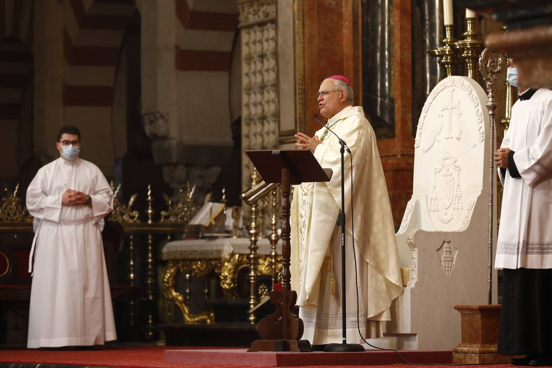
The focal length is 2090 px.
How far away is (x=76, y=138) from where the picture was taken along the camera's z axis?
18.8 metres

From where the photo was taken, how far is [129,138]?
1585 inches

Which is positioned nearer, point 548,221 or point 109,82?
point 548,221

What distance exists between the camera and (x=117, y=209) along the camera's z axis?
2345 centimetres

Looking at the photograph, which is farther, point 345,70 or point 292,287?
point 345,70

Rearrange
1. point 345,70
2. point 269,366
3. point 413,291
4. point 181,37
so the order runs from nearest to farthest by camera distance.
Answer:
point 269,366 → point 413,291 → point 345,70 → point 181,37

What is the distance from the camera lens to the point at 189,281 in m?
23.2

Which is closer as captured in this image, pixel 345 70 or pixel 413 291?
pixel 413 291

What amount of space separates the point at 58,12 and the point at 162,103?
6810 mm

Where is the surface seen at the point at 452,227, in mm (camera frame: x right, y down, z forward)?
(1242, 304, 14719)

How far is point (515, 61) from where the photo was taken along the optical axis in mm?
6012

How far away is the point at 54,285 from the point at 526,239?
23.8ft

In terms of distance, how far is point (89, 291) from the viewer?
1834 centimetres

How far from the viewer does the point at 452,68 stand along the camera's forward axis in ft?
54.2

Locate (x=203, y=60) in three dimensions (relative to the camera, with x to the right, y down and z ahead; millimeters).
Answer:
(-1029, -1739, 29484)

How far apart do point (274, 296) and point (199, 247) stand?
28.1 feet

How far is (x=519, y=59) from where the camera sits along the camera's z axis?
5797mm

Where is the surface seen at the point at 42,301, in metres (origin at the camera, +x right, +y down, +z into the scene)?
(-2.02, 1.01, 18.11)

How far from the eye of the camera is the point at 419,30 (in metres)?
20.1

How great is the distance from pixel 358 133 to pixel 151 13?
51.9ft

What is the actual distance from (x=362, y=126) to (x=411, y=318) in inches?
52.3

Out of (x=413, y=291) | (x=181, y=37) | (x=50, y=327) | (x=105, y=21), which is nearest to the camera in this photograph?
(x=413, y=291)

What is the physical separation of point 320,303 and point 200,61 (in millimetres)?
15939
